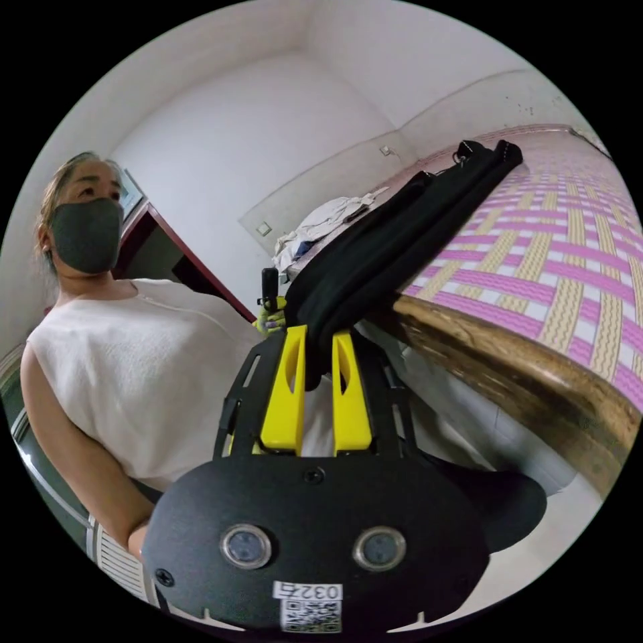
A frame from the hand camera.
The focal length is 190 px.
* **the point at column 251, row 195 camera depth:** 1.21 metres
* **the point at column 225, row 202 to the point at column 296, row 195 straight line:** 0.57 metres
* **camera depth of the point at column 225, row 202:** 1.18 metres
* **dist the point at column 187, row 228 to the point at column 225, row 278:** 0.54 metres
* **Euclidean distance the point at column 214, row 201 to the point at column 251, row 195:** 0.30 metres
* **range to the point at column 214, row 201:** 1.16 metres
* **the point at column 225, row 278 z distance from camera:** 1.40 metres
